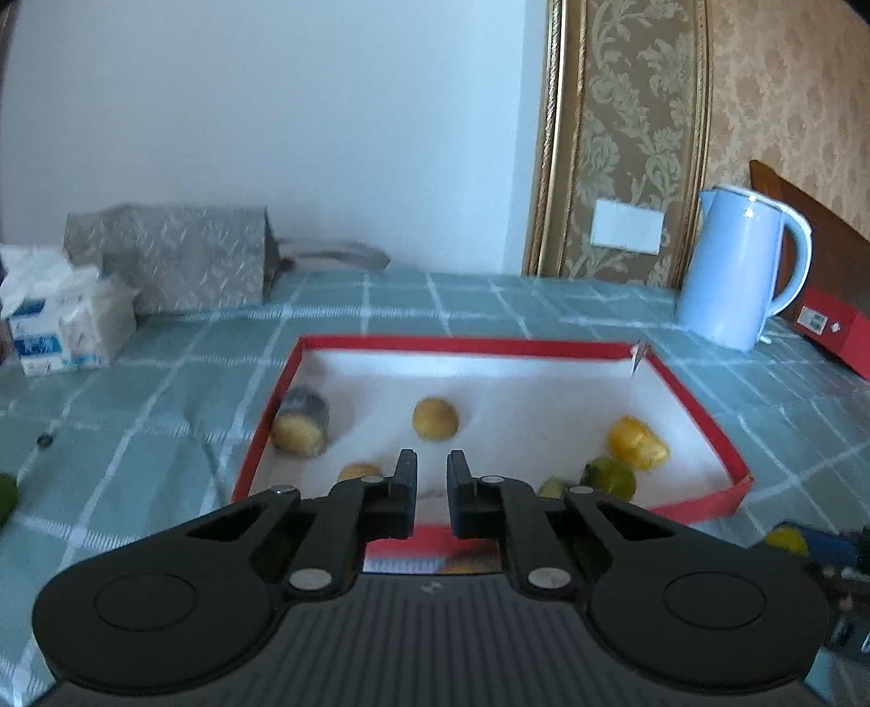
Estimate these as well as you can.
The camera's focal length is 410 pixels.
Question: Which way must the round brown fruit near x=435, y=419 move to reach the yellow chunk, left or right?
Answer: Right

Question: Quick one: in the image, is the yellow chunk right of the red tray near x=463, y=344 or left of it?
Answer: Right

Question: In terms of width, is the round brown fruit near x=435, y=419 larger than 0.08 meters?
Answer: No

